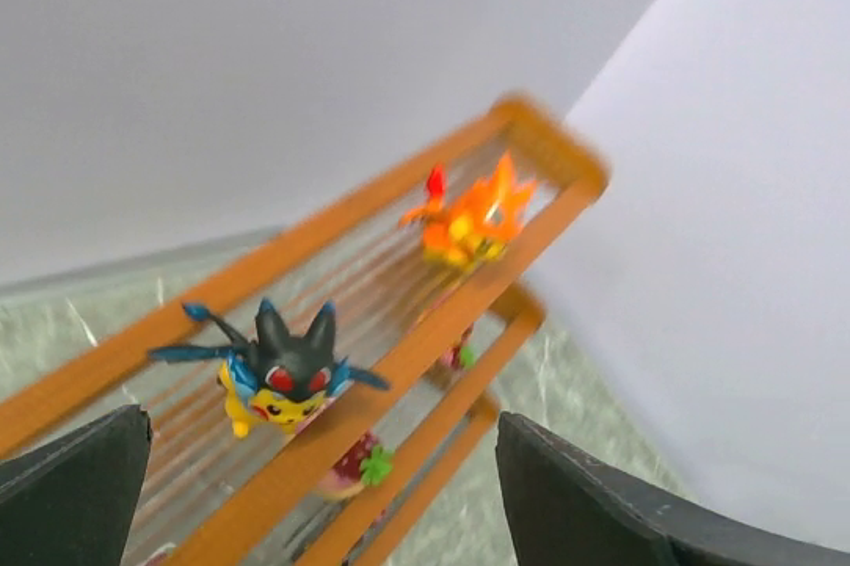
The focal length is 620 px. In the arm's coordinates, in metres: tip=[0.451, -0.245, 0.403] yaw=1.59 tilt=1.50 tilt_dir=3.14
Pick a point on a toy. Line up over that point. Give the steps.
Toy: pixel (279, 377)
Spot straight below the gripper: (233, 546)
Error right in the picture ~ 0.001 m
Error up in the picture ~ 0.045 m
Picture right, in the arm's axes = (cos(yaw), sin(yaw)) = (cos(1.59), sin(1.59)) = (-0.019, 1.000)
Picture up, in the arm's axes = (-sin(yaw), cos(yaw)) = (-1.000, -0.019)
Move = error right * picture right + error up * picture up = 0.001 * (-0.019, 1.000) + 0.045 * (-1.000, -0.019) = (-0.045, 0.000) m
Goal = tip + move = (0.451, -0.245) + (-0.045, 0.000) = (0.406, -0.245) m
Length of the move = sqrt((-0.045)**2 + 0.000**2) = 0.045 m
Lined up before moving (within 0.02 m)? 0.045 >= 0.02, so no
